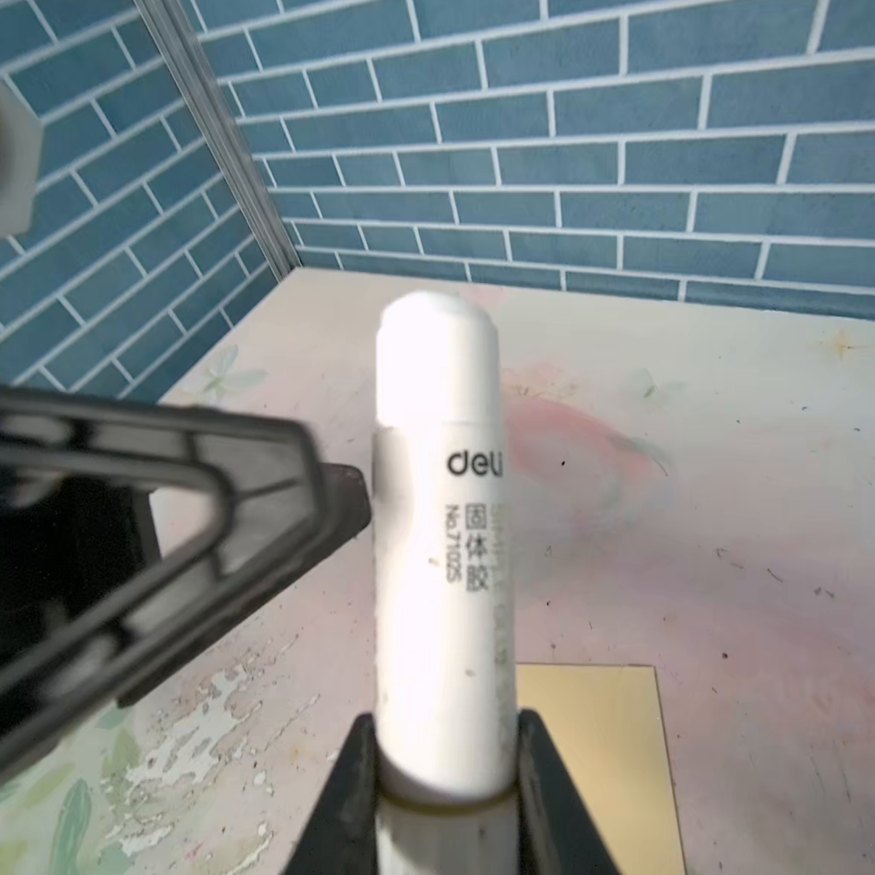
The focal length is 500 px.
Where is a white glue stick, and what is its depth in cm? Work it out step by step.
Pixel: (446, 688)
Edges: (377, 584), (511, 582)
Span in pixels = sqrt((511 - 377)^2 + (584 - 582)^2) = 134 px
True span: about 2.2 cm
Distance from the camera = focal length * true span / span in pixels = 500 * 2.2 / 134 = 8.2 cm
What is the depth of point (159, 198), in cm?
61.0
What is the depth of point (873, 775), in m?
0.24
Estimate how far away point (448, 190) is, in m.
0.55
